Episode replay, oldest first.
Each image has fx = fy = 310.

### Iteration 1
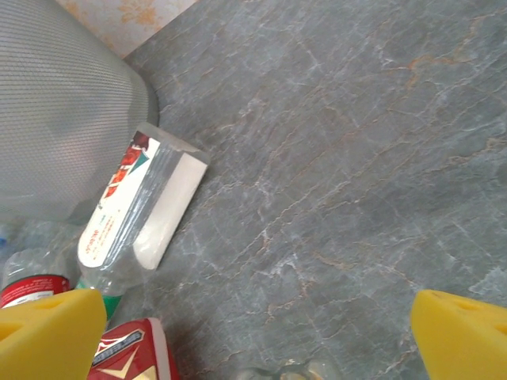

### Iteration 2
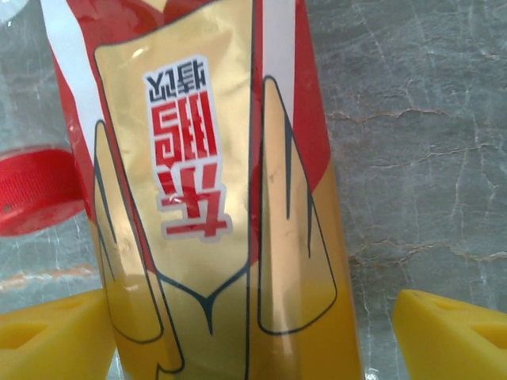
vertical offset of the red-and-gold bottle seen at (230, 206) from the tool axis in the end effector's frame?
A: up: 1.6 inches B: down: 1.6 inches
A

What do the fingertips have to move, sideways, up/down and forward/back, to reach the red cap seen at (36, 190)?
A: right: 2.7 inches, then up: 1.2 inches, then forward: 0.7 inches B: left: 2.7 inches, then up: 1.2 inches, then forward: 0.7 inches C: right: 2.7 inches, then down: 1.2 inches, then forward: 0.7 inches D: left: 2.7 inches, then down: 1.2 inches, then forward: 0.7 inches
B

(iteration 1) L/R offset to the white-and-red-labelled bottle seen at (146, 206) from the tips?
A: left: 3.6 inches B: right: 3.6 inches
A


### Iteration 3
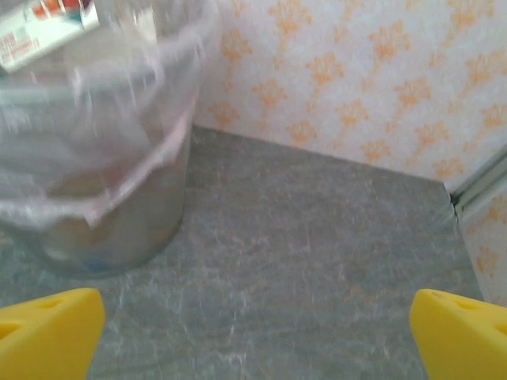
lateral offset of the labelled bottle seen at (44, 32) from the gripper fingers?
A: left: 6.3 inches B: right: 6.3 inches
A

